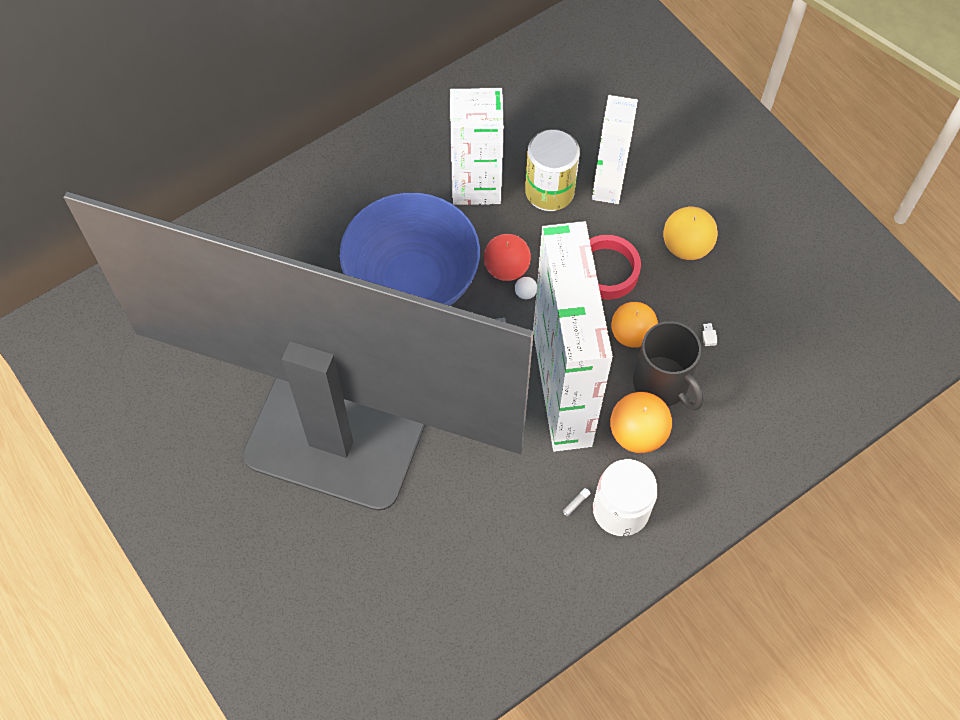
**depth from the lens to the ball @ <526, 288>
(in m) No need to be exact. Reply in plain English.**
Looks like 1.8 m.

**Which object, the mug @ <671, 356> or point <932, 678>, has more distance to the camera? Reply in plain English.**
My answer is point <932, 678>.

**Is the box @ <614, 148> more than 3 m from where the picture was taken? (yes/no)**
No.

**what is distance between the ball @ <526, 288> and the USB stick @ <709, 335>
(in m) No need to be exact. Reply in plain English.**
It comes to 0.3 m.

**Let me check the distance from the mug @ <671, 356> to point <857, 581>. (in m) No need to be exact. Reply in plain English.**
About 0.9 m.

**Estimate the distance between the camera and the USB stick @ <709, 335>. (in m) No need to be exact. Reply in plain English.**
About 1.8 m from the camera.

